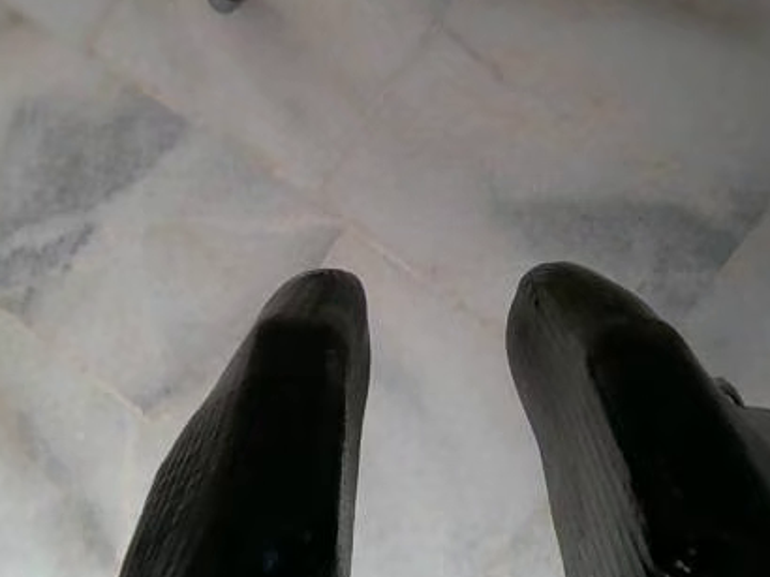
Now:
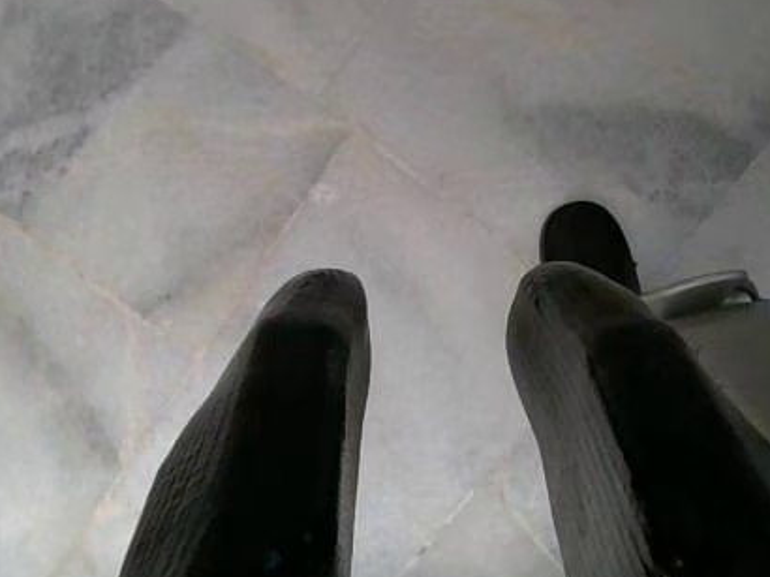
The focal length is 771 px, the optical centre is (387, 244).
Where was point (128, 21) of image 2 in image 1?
[132, 124]
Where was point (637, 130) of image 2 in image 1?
[622, 222]
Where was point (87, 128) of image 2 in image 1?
[91, 226]
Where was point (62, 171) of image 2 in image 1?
[66, 268]
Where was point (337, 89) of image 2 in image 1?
[332, 186]
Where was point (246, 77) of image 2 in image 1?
[245, 176]
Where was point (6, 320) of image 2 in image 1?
[7, 416]
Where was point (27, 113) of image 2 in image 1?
[33, 212]
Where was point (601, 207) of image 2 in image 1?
hidden
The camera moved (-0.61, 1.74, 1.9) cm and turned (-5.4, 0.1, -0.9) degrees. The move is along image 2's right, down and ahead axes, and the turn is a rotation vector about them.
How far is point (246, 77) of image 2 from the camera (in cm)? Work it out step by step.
Same point in image 1: (245, 176)
Lens distortion: small
Corrected for the turn = (245, 176) rotated by (5.4, -0.1, 0.9) degrees = (243, 100)
Disparity in y = 100 - 77 = 23 px
Pixels from centre = 100 - 244 = -144 px
Depth = (focal length * move down - pixels from centre * move ahead) / disparity = (771 * 1.74 - (-144) * 1.9) / 23 = (1341.54 - (-273.6)) / 23 = 1615.14 / 23 = 70.2 cm
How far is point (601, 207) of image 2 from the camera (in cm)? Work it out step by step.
Same point in image 1: hidden, so can't triangulate
Depth ~ 64.0 cm
